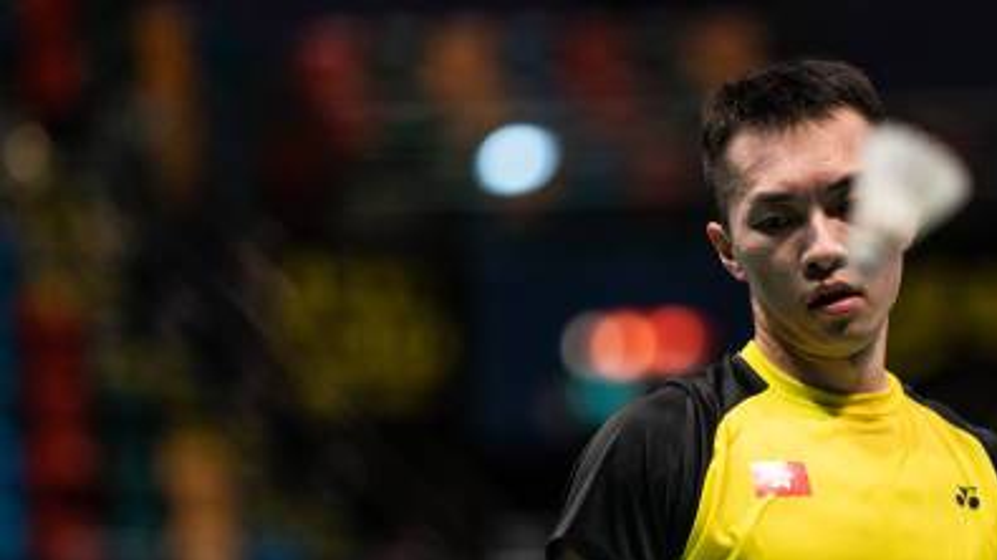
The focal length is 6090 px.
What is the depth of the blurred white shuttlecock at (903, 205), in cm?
721.9
